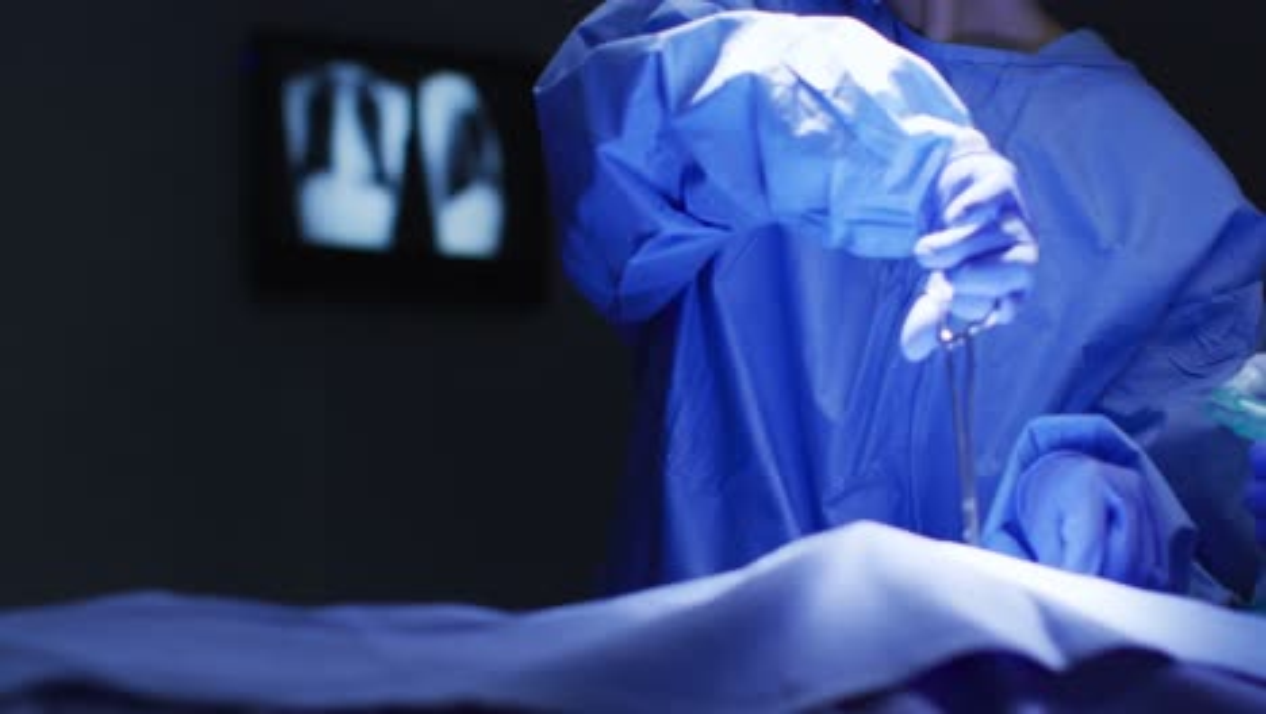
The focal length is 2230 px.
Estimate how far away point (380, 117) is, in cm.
398.8
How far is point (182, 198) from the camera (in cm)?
386.9
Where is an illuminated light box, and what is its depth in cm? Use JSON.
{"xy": [393, 174], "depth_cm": 399.3}
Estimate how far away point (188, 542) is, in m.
3.856
